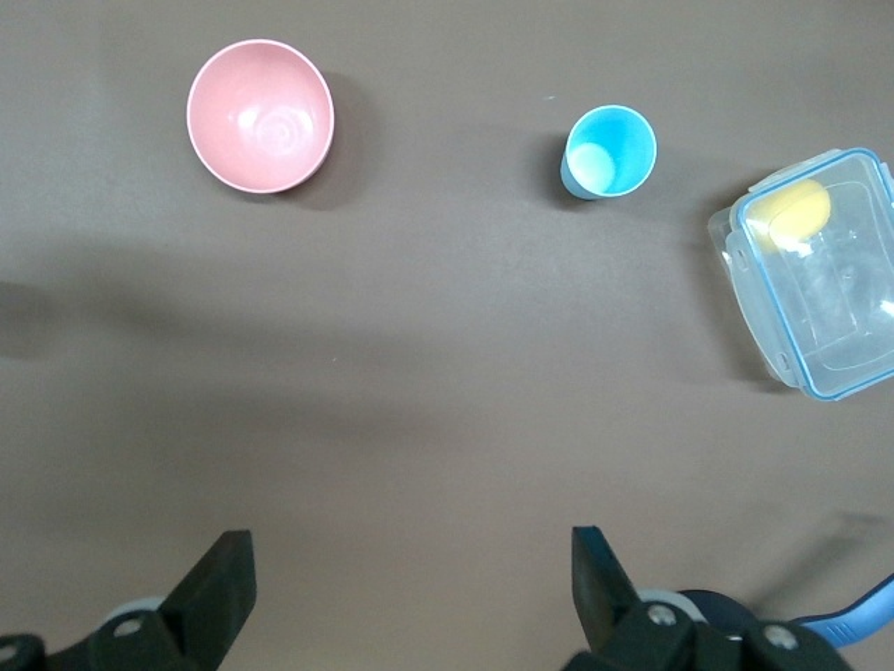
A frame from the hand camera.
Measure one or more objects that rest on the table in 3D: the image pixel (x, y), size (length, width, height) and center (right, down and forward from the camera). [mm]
- pink bowl: [260, 115]; [130, 129, 50]; [-172, -206, 519] mm
- blue cup: [611, 151]; [82, 77, 65]; [143, -168, 508] mm

